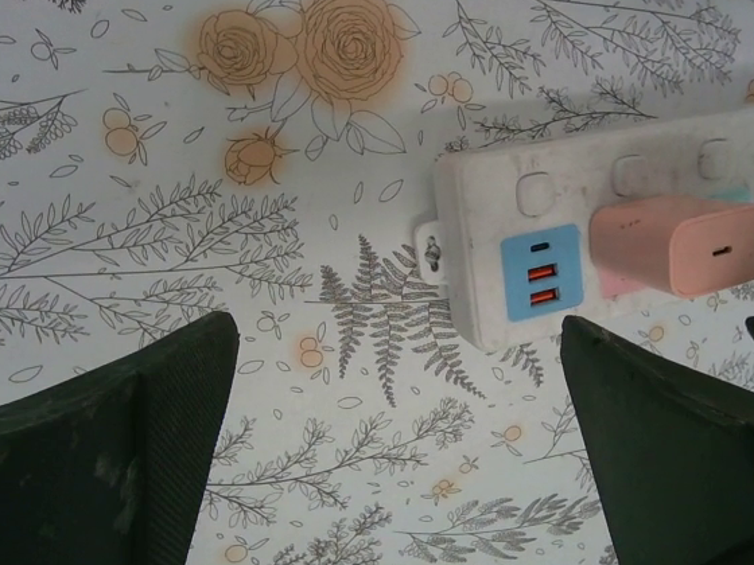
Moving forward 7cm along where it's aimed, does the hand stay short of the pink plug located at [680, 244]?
no
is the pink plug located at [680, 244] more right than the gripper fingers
yes
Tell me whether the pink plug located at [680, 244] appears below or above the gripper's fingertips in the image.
above
